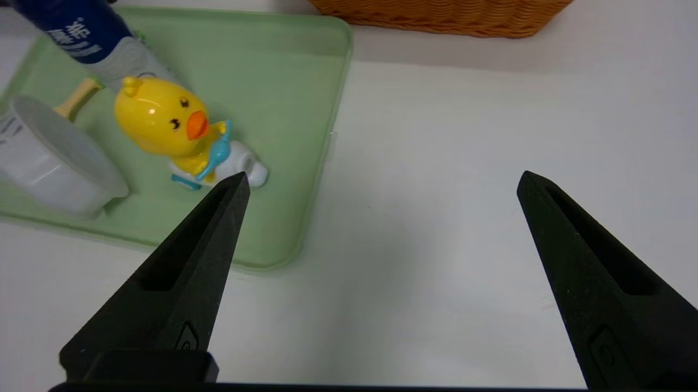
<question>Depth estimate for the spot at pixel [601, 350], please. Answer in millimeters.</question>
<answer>75 millimeters</answer>
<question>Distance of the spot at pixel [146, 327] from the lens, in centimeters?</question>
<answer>6 centimeters</answer>
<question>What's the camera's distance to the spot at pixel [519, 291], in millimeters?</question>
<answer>265 millimeters</answer>
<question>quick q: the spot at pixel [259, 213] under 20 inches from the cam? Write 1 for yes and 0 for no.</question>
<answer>1</answer>
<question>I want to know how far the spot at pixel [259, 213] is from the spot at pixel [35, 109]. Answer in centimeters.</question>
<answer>19 centimeters</answer>
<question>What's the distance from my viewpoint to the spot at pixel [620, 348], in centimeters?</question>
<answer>7 centimeters</answer>
